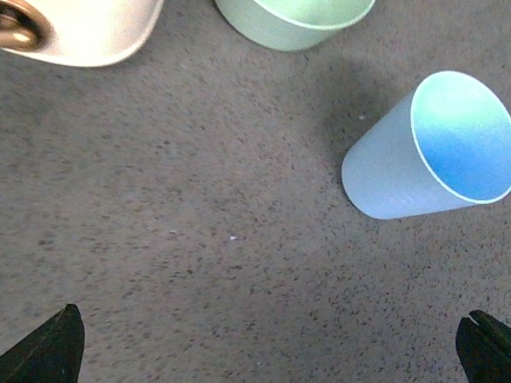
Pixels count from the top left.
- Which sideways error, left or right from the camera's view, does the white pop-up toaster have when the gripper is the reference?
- left
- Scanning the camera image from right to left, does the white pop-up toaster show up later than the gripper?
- yes
